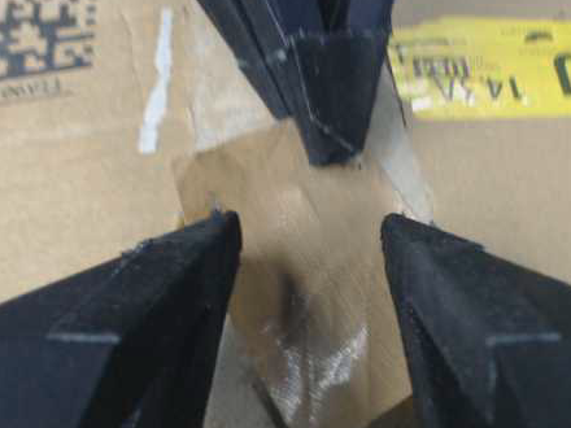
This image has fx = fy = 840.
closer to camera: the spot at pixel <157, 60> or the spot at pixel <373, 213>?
The spot at pixel <373, 213>
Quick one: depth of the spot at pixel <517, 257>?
17.8 centimetres
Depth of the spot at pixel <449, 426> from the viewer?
11.9 centimetres
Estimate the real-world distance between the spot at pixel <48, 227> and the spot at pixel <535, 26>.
13.2 centimetres
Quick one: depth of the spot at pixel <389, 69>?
21.1 centimetres
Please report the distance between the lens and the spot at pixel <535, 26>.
21.8 centimetres
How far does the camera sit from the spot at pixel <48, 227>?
19.0 centimetres
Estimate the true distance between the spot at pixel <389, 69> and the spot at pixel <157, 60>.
6.0 centimetres
